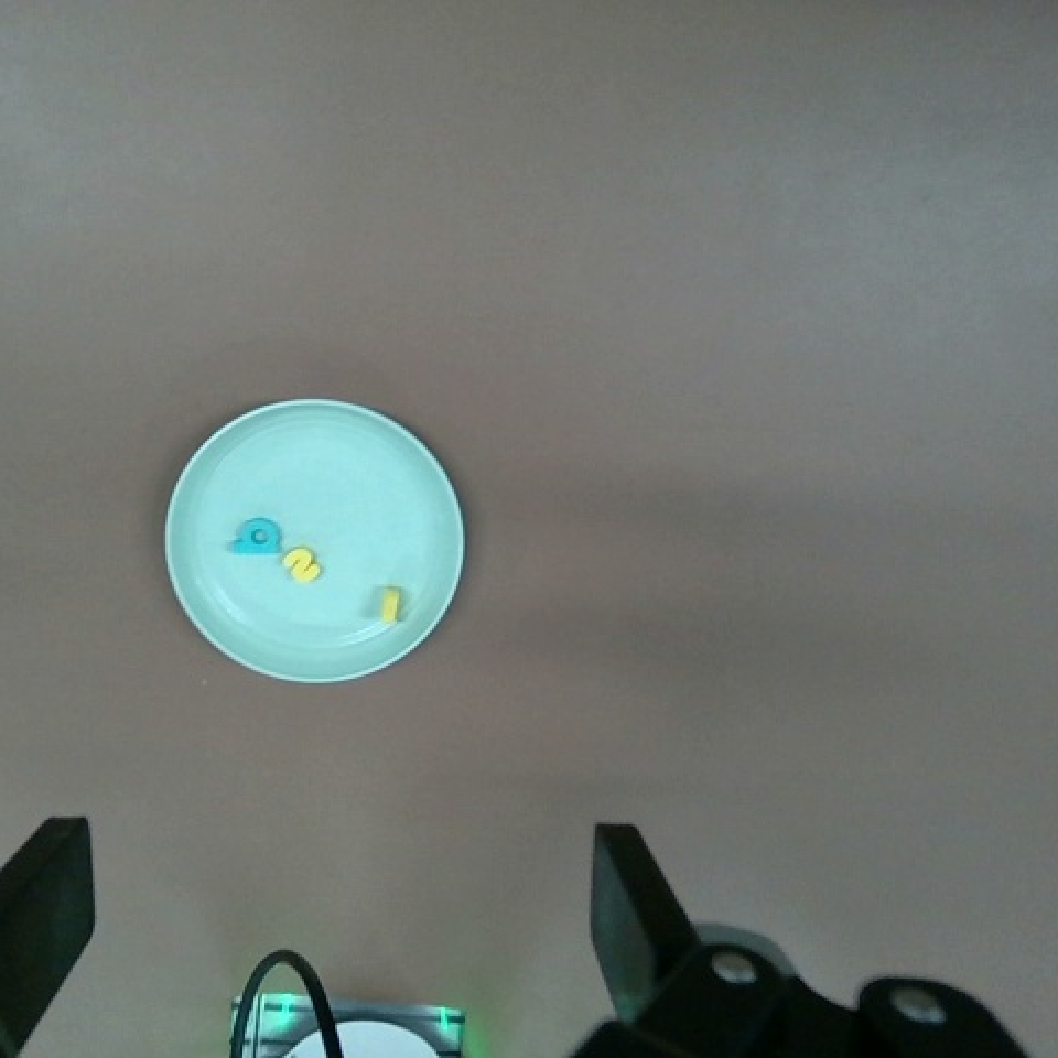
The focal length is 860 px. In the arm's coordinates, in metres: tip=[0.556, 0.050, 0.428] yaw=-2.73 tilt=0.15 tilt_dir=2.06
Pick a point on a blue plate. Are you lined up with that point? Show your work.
Blue plate: at (309, 508)
Spot straight below the gripper: (376, 456)
Offset right in the image ≈ -0.046 m
Offset up in the image ≈ -0.036 m
Image right, in the arm's axes = (cos(yaw), sin(yaw)) = (cos(-2.73), sin(-2.73)) = (-0.916, -0.400)
Image up, in the arm's axes = (-sin(yaw), cos(yaw)) = (0.400, -0.916)
Move = offset right * image right + offset up * image up = -0.046 * (-0.916, -0.400) + (-0.036) * (0.400, -0.916) = (0.028, 0.051) m
Target = tip + move = (0.556, 0.050) + (0.028, 0.051) = (0.584, 0.101) m
Distance to move = sqrt(0.028^2 + 0.051^2) = 0.058 m
Lined up (within 0.02 m)? 0.058 >= 0.02, so no
